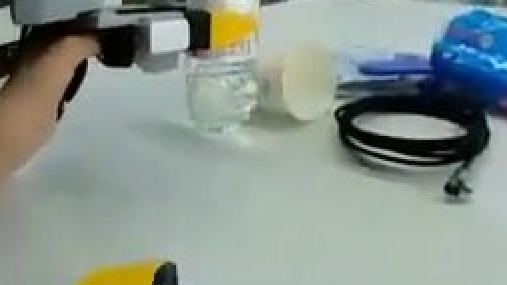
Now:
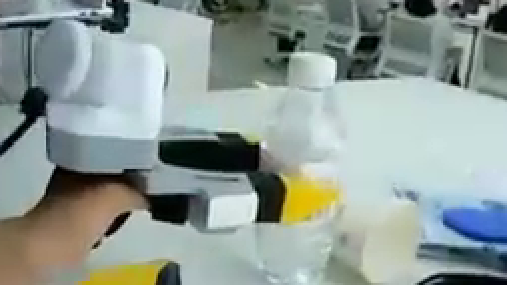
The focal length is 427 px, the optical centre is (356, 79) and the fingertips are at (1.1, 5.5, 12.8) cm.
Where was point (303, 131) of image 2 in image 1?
out of view
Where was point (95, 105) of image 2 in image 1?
out of view
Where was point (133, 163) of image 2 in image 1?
[85, 7]
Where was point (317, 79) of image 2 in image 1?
out of view
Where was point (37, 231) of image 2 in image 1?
[8, 103]
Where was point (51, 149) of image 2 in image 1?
[16, 15]
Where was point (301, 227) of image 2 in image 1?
[229, 65]
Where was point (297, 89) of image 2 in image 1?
out of view
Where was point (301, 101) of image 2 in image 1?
out of view
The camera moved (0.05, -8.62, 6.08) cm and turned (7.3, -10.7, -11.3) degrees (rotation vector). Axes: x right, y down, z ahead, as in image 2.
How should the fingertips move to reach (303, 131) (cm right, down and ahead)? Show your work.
In image 1: out of view, so can't triangulate
Estimated depth ≈ 27.9 cm
Right of the camera = (x − centre x) × depth ÷ focal length = (303 − 356) × 27.9 ÷ 427 = -3.5 cm
Down from the camera = (y − centre y) × depth ÷ focal length = (131 − 79) × 27.9 ÷ 427 = 3.4 cm
From the fingertips = (right, down, depth) − fingertips = (-3.5, 3.4, 27.9) − (1.1, 5.5, 12.8) = (-4.6, -2.1, 15.1) cm
Is that point where the fingertips would close? no
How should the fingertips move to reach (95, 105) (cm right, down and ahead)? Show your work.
In image 1: out of view, so can't triangulate
Estimated depth ≈ 18.0 cm
Right of the camera ≈ -12.8 cm
Down from the camera ≈ 1.2 cm
From the fingertips = (right, down, depth) − fingertips = (-12.8, 1.2, 18.0) − (1.1, 5.5, 12.8) = (-13.9, -4.3, 5.2) cm
Is that point where the fingertips would close? no
